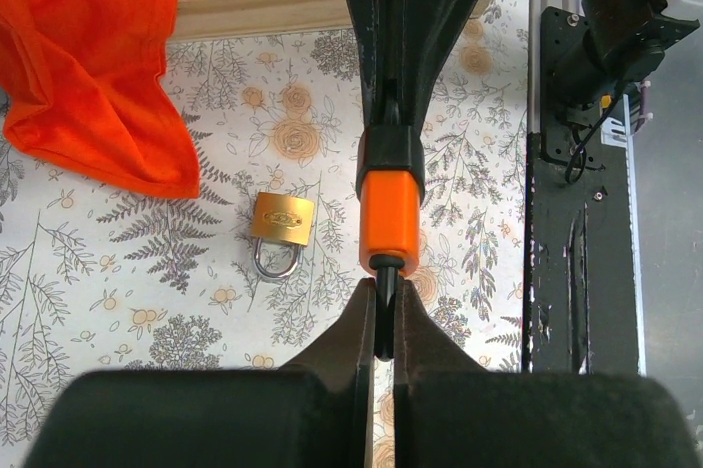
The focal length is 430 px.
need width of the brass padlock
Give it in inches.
That'd be about 1.8 inches.

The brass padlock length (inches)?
2.9 inches.

